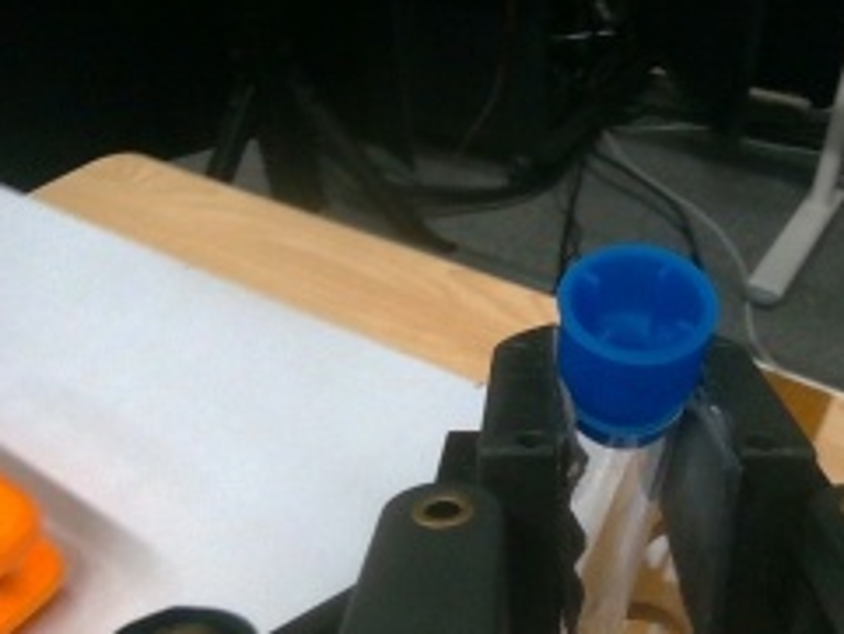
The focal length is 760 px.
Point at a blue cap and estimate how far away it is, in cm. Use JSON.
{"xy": [639, 309], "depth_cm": 8.1}
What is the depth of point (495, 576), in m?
0.06
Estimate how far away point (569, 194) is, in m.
1.69
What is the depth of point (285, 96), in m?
1.45
